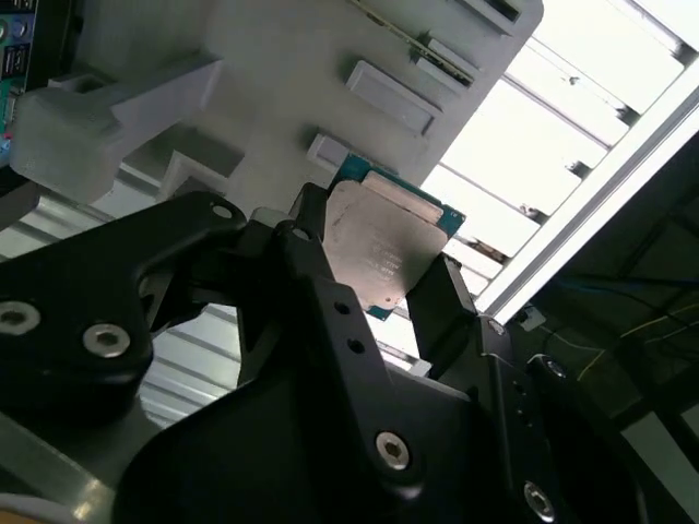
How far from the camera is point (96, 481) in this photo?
0.054 m

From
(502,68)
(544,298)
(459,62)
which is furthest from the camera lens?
(544,298)

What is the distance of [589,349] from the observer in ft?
4.553

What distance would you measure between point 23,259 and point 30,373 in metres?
0.023

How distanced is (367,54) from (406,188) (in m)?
0.138

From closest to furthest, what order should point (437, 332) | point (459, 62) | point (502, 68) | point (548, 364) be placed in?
point (548, 364) < point (437, 332) < point (459, 62) < point (502, 68)

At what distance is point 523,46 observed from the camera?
0.798ft

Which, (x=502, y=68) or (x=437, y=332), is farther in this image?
(x=502, y=68)

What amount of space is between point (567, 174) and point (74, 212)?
13.52 inches

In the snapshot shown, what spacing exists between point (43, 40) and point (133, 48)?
0.150 ft

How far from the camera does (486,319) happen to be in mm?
125

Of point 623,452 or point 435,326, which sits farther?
point 435,326

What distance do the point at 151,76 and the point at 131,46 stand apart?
85 millimetres

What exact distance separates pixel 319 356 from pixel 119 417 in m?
0.032

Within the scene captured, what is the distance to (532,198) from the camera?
0.956 ft

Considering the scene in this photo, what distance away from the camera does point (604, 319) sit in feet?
4.312

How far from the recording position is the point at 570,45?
0.795 ft

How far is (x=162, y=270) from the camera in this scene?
8.6cm

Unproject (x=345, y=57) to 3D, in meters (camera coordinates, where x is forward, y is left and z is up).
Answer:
(0.244, 0.001, 0.114)

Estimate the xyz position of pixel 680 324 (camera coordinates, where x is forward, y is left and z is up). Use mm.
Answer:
(1304, -1017, -202)

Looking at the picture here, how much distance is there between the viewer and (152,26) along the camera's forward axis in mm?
240

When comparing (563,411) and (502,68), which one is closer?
(563,411)

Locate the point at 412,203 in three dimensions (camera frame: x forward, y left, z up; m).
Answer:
(0.142, -0.021, 0.018)
